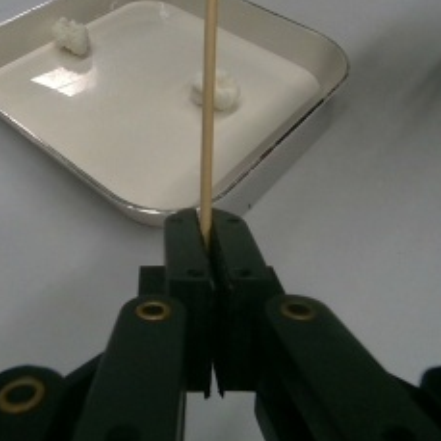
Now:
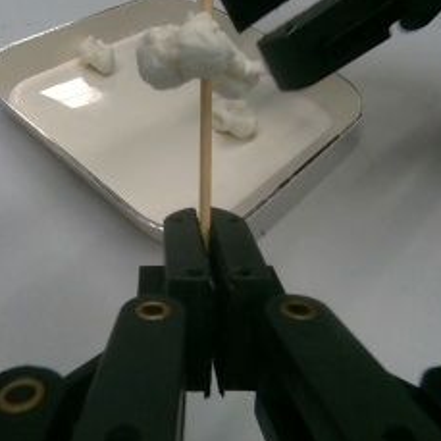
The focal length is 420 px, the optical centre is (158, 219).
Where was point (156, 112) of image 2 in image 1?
[136, 91]
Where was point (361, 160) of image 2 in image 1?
[349, 123]
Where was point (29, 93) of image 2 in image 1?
[4, 83]
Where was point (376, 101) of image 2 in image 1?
[363, 58]
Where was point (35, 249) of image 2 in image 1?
[21, 243]
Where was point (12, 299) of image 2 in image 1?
[1, 295]
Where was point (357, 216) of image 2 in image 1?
[346, 181]
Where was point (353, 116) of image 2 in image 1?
[338, 77]
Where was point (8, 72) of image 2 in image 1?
out of view
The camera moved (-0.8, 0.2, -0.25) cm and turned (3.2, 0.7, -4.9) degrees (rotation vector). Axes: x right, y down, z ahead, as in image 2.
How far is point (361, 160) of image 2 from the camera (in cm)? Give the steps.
Same point in image 1: (349, 123)
Lens distortion: small
With the camera's turn undone = (349, 123) rotated by (-3.2, -0.7, 4.9) degrees = (347, 164)
Parallax in x = 347 - 361 = -14 px
Pixels from centre = 347 - 158 = 189 px
Depth = (focal length × move right - pixels from centre × move ahead) / parallax = (420 × (-0.8) - 189 × (-0.25)) / (-14) = (-336 - (-47.25)) / (-14) = -288.75 / (-14) = 20.6 cm
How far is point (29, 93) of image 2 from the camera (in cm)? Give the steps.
Same point in image 1: (4, 83)
Lens distortion: small
With the camera's turn undone = (4, 83) rotated by (-3.2, -0.7, 4.9) degrees = (12, 95)
Parallax in x = 12 - 29 = -17 px
Pixels from centre = 12 - 158 = -146 px
Depth = (focal length × move right - pixels from centre × move ahead) / parallax = (420 × (-0.8) - (-146) × (-0.25)) / (-17) = (-336 - 36.5) / (-17) = -372.5 / (-17) = 21.9 cm
